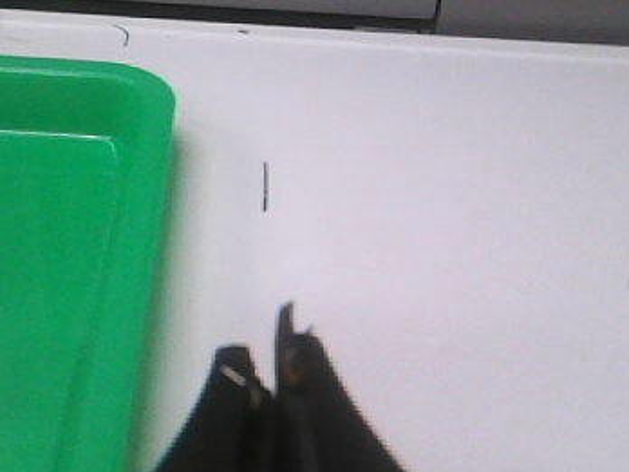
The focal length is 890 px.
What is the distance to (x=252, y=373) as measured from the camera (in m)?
0.103

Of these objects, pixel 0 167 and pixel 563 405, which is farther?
pixel 0 167

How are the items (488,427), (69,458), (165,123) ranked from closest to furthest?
(69,458), (488,427), (165,123)

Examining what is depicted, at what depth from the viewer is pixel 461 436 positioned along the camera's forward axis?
0.989 feet

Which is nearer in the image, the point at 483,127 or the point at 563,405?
the point at 563,405

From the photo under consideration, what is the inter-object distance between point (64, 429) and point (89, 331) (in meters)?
0.031

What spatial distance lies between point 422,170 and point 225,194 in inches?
3.78

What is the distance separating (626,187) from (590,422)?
153 millimetres

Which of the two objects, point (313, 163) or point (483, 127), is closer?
point (313, 163)

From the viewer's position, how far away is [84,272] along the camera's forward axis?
0.339m

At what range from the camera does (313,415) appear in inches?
3.67

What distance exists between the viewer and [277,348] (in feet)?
1.009

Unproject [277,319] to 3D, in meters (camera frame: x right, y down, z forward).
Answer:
(-0.014, 0.030, 0.330)

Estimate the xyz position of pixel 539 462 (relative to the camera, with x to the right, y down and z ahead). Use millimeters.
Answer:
(71, 71, 297)

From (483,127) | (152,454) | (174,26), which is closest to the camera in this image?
(152,454)

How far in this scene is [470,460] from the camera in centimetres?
29.4

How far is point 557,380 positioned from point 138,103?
0.210 metres

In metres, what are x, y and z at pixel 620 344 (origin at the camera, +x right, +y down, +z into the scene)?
(0.112, 0.039, 0.343)

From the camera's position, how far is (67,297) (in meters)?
0.327

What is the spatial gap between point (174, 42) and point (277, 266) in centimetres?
19.9

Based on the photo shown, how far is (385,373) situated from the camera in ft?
1.047

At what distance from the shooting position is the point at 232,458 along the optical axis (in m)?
0.085

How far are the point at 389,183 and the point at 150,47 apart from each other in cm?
17.0
